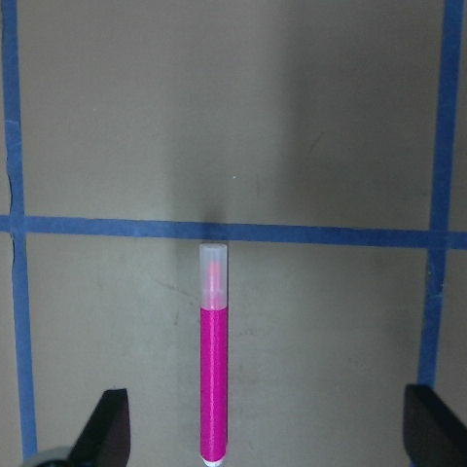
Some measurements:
In the photo, does the pen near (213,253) appear to the left of the hand? Return a boolean. -> True
Compute the up-down displacement of the pen from the gripper's pointing axis in the gripper's frame. -> Up by 3.6 cm.
Looking down the gripper's axis, how far ahead of the tips is the pen? -> ~9.9 cm.
